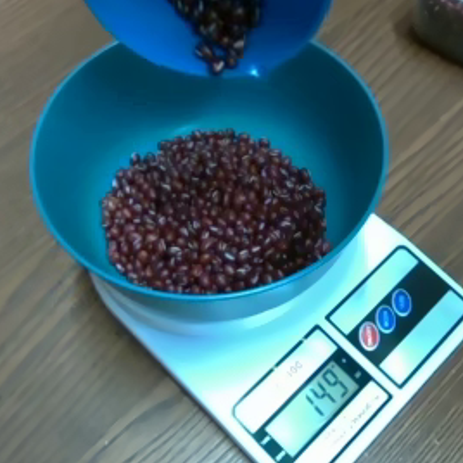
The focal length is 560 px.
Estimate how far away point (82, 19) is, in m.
0.457
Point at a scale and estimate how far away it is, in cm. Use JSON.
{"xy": [303, 374], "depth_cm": 29.8}
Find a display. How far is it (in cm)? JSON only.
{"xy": [315, 405], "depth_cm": 29.3}
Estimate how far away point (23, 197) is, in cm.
37.5
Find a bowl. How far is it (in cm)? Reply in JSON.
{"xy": [126, 104], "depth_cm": 31.3}
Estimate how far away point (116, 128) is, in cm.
31.6
